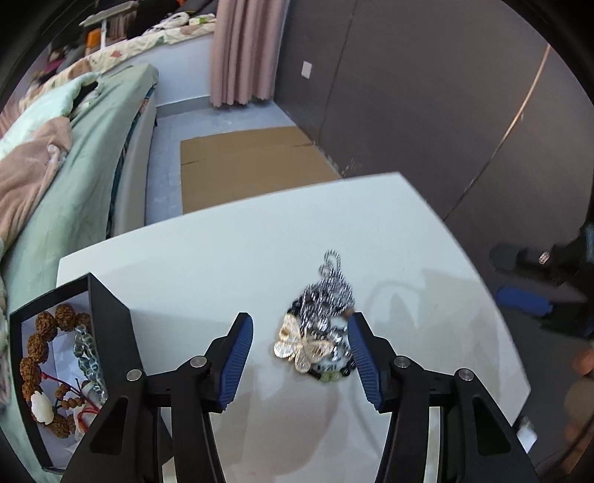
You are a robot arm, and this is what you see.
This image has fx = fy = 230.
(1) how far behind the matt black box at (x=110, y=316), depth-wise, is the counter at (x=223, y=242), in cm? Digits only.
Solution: 8.7
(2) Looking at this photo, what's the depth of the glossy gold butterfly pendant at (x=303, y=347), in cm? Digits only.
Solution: 14.8
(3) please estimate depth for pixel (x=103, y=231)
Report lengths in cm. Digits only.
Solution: 28.0
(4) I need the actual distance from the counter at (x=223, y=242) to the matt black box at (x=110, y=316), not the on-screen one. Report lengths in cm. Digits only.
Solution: 11.3
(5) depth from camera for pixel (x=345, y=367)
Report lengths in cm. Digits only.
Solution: 14.9
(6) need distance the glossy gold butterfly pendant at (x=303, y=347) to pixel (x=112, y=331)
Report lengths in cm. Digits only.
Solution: 12.6
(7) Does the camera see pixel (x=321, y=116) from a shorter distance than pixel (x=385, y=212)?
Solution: No
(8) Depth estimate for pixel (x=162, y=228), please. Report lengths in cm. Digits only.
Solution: 18.5
